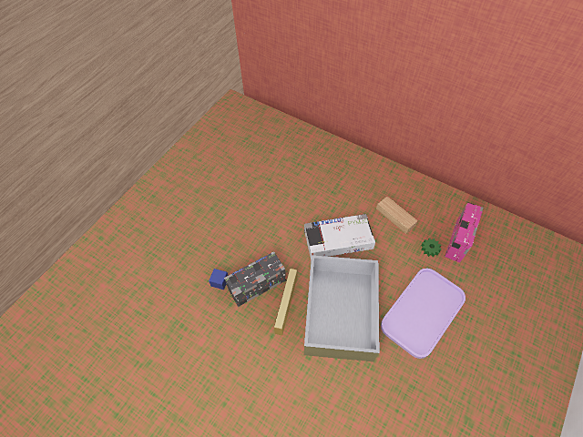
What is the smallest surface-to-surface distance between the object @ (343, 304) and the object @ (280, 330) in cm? 2.6
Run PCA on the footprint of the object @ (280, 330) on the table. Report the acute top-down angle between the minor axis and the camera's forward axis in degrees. 76
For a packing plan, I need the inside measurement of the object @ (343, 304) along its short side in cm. 11.7
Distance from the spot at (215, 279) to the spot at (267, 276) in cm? 10.8
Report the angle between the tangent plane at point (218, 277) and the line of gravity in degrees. 89
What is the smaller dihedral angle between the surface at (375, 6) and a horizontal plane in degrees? 90
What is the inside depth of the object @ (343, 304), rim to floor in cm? 5.6
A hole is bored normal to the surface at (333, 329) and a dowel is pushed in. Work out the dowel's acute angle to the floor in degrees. 90
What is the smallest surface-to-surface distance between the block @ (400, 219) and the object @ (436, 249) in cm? 3.7
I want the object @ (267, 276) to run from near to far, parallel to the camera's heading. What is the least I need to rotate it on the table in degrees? 60
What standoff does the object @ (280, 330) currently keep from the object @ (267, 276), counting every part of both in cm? 0.6
